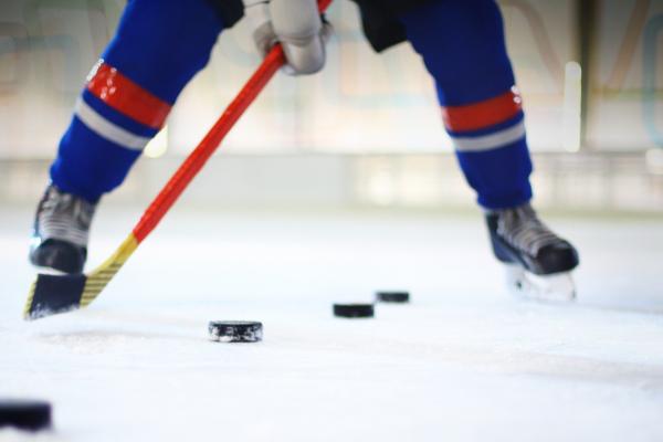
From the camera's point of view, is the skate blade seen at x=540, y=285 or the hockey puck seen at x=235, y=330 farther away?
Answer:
the skate blade
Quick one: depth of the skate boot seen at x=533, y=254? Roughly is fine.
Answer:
2.6 m
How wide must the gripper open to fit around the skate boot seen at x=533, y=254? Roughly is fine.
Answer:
0.1 m
